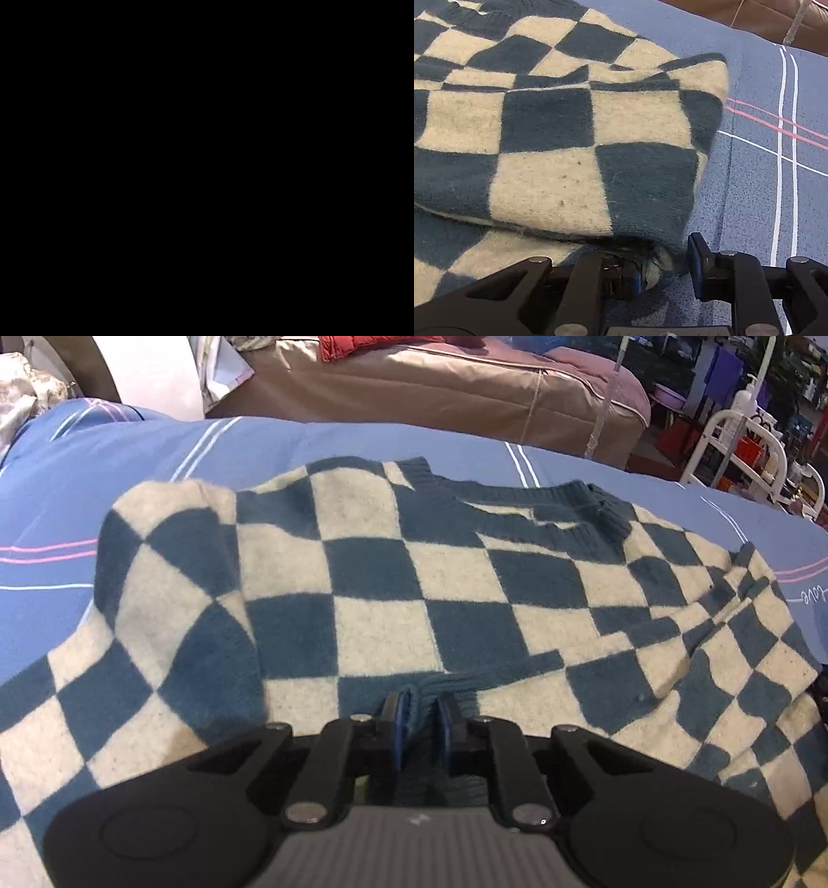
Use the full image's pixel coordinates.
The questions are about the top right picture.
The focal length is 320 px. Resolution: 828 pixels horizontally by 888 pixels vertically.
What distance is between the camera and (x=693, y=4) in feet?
2.928

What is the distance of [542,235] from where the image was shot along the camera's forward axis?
0.473 feet

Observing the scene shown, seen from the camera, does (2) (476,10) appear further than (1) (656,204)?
Yes

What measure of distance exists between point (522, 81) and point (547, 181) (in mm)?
94

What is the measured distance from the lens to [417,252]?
135 mm

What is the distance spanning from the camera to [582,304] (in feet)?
0.230

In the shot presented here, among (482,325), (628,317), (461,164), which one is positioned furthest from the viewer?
(461,164)

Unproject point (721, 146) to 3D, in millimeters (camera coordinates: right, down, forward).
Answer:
(67, -14, 210)

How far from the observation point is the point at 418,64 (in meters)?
0.203

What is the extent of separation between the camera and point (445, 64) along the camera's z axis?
8.64 inches

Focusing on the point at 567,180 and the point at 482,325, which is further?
the point at 567,180

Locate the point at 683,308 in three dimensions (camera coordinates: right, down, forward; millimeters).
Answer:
(27, 65, 138)

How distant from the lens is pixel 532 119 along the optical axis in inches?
7.01

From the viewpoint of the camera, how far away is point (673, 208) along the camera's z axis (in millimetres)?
134

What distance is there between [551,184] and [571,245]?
0.031 metres

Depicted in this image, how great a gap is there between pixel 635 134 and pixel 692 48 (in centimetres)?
16.9

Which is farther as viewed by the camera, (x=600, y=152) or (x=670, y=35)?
(x=670, y=35)

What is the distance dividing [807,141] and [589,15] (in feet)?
0.752

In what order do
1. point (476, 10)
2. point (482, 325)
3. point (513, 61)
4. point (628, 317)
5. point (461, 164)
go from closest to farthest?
point (482, 325) < point (628, 317) < point (461, 164) < point (513, 61) < point (476, 10)

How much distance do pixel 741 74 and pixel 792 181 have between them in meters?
0.122

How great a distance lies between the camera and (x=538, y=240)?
0.480 ft

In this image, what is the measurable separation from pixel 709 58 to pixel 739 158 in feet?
0.231

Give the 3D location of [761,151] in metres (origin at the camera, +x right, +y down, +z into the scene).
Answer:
(0.098, -0.012, 0.214)
